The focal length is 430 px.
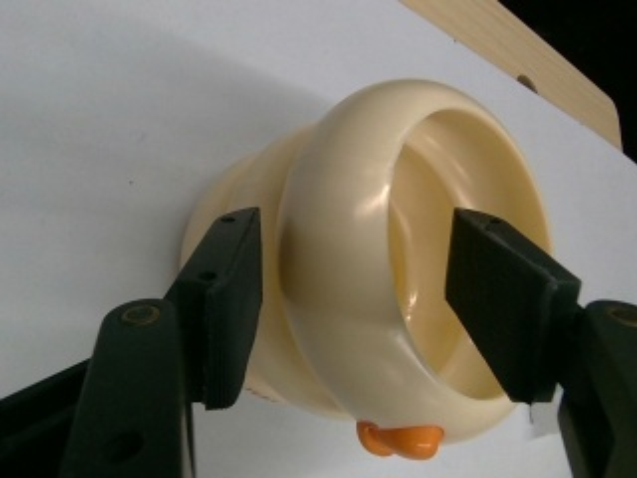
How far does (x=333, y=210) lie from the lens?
0.09 metres

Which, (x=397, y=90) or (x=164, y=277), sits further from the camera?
(x=164, y=277)

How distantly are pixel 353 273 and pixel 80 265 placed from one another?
107mm

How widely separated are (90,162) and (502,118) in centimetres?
29.4

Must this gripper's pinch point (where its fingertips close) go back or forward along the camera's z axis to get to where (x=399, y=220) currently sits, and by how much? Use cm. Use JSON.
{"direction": "forward", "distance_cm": 5.7}

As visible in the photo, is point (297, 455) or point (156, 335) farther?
point (297, 455)

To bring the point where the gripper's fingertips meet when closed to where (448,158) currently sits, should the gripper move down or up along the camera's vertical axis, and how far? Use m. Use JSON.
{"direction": "up", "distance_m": 0.030}

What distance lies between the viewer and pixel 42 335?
5.40 inches

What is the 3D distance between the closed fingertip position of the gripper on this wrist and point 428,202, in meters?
0.06

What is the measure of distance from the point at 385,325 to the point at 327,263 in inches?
0.65

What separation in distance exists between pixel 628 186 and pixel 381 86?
514 millimetres

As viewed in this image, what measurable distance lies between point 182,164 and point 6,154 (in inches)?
2.24

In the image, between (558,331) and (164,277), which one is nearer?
(558,331)

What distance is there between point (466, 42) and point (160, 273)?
313 millimetres

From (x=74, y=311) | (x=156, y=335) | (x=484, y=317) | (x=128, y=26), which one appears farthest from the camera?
(x=128, y=26)

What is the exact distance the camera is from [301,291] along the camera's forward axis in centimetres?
8.9

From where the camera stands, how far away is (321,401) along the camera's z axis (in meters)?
0.11

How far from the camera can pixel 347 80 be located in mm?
236

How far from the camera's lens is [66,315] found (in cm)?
14.2

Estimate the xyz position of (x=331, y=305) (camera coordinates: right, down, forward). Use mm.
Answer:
(3, 13, 86)

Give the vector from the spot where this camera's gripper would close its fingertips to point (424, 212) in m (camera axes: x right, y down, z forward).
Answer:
(0.029, -0.012, 0.054)

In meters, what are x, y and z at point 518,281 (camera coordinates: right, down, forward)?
(0.038, 0.008, 0.081)

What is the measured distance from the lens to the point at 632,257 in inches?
18.26

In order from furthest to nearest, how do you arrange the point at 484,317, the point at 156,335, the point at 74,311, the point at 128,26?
the point at 128,26 > the point at 74,311 > the point at 484,317 > the point at 156,335

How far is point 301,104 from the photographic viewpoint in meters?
0.21

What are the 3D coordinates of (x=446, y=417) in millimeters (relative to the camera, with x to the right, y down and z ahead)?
(27, 38, 90)

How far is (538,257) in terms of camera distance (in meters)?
0.08
